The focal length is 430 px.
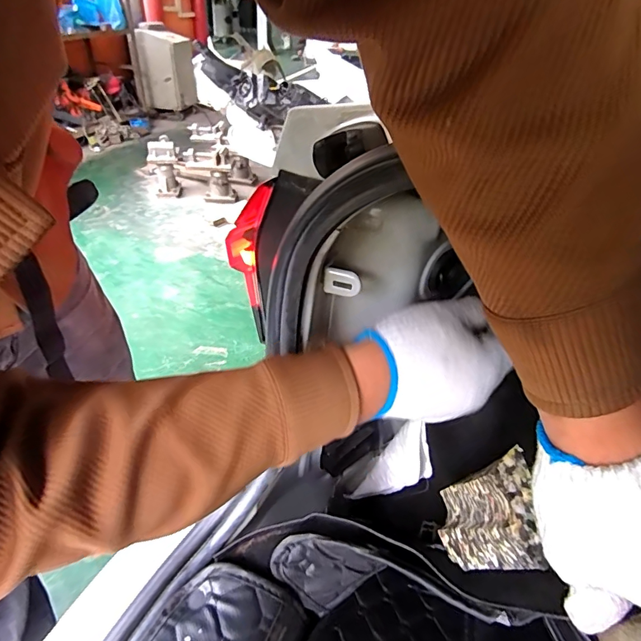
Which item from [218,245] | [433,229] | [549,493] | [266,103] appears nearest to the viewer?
[549,493]

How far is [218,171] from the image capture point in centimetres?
243.1

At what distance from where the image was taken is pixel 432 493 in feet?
1.52

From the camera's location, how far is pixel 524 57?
0.15 m

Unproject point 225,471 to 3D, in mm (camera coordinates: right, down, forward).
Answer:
(-57, 90, 258)

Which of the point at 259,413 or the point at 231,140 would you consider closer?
the point at 259,413

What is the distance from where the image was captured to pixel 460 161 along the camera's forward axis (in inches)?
6.77

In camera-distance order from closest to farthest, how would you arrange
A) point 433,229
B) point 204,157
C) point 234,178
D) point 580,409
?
point 580,409
point 433,229
point 204,157
point 234,178

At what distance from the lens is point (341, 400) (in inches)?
10.91

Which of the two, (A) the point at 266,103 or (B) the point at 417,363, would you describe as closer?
(B) the point at 417,363

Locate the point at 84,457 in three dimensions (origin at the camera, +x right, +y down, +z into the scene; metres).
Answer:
(-0.126, 0.073, 0.231)

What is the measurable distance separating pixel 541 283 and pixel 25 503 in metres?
0.26

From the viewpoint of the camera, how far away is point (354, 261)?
36.2 cm

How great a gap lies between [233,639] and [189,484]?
205 mm

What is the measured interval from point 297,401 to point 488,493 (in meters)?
0.17

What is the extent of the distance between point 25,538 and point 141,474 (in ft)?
0.19

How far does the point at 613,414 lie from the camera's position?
7.64 inches

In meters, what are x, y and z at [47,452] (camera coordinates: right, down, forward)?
(-0.147, 0.071, 0.233)

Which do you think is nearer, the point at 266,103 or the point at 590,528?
the point at 590,528

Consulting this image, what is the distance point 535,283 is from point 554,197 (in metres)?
0.04

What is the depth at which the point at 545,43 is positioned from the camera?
0.15 meters

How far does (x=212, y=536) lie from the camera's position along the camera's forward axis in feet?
1.43
